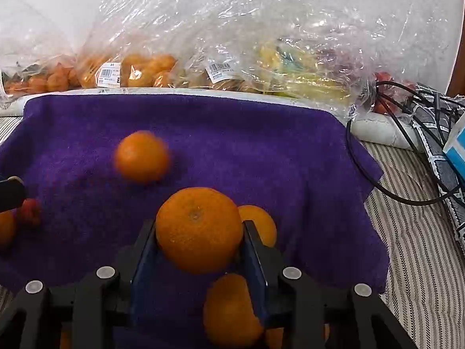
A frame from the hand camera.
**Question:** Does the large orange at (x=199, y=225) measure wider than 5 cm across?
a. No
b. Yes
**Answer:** a

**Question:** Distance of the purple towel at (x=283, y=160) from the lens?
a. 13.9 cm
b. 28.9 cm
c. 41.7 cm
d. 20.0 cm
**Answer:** d

